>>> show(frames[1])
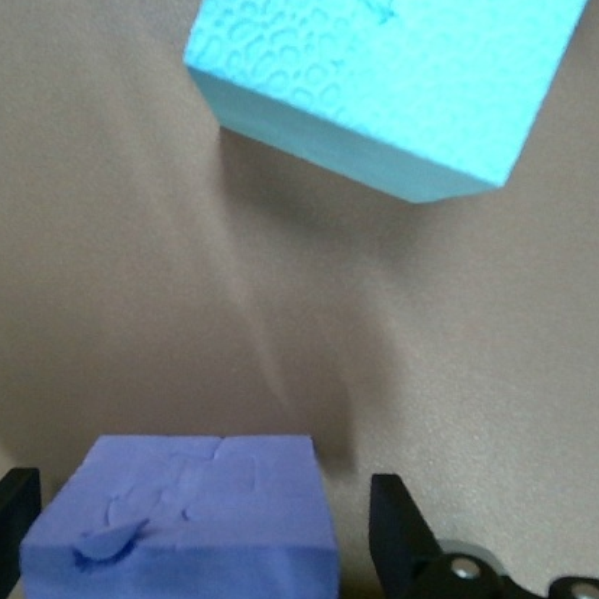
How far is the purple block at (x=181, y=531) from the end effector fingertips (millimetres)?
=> 55
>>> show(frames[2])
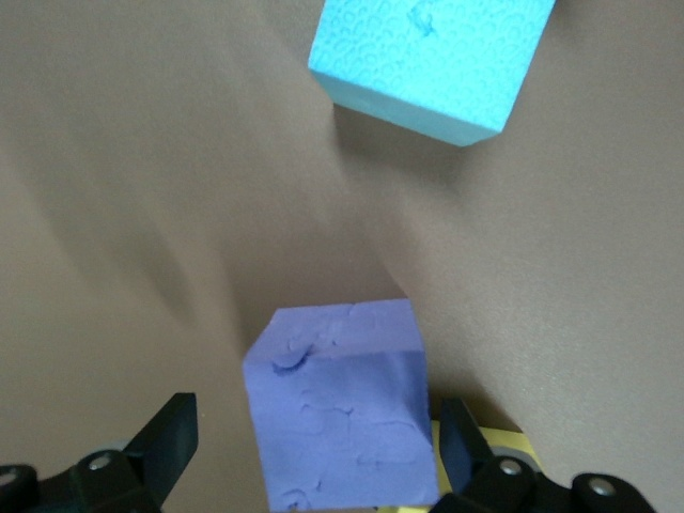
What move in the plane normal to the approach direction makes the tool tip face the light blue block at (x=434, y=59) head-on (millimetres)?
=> 35 right and 122 up
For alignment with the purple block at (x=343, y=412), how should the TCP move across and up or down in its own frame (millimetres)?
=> 10 right and 14 up
